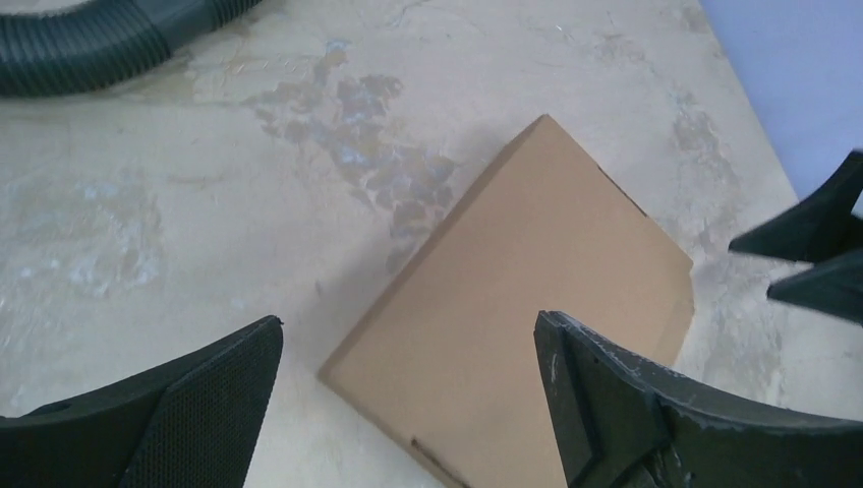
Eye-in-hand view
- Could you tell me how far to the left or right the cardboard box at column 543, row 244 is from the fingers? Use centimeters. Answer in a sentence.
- In the left-right direction, the cardboard box at column 543, row 244 is displaced from the claw by 8.5 cm right.
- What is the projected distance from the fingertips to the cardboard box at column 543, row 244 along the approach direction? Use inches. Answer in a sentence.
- The along-axis distance from the fingertips to the cardboard box at column 543, row 244 works out to 5.2 in.
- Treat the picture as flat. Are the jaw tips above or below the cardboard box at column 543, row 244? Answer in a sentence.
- In the picture, the jaw tips are below the cardboard box at column 543, row 244.
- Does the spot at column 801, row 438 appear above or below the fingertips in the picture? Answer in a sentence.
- The spot at column 801, row 438 appears below the fingertips in the picture.
